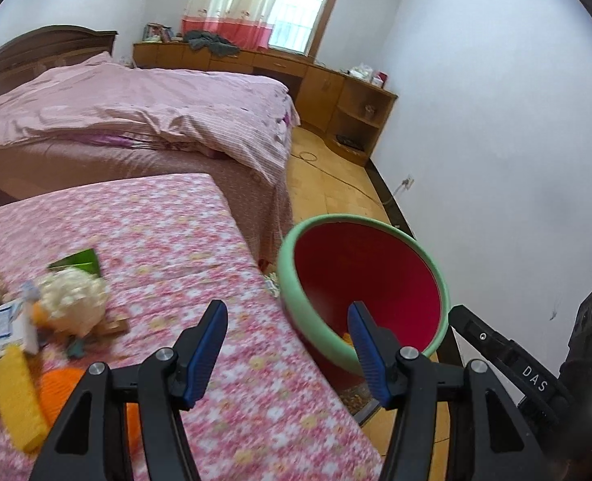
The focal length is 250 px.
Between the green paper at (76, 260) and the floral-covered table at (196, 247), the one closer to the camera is the green paper.
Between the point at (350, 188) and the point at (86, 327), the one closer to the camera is the point at (86, 327).
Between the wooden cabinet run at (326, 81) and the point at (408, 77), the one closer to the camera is the point at (408, 77).
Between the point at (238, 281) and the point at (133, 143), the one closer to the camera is the point at (238, 281).
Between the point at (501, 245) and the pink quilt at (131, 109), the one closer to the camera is the pink quilt at (131, 109).
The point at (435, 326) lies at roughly 0.283 m from the camera.
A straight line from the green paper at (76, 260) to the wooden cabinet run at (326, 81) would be 2.836 m long.
